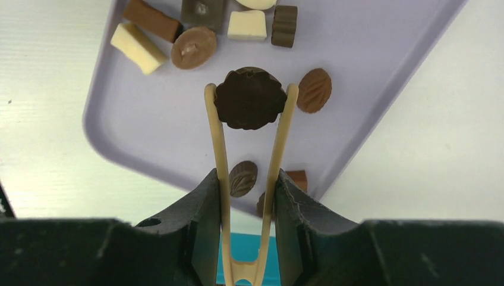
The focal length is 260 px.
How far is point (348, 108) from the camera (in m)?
0.221
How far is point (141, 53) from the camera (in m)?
0.178
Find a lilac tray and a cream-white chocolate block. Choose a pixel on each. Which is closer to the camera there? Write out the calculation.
Lilac tray: at (366, 39), depth: about 19.8 cm
Cream-white chocolate block: at (132, 42), depth: about 17.5 cm
Compare the depths: 17.5 < 19.8
Answer: cream-white chocolate block
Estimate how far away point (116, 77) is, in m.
0.202
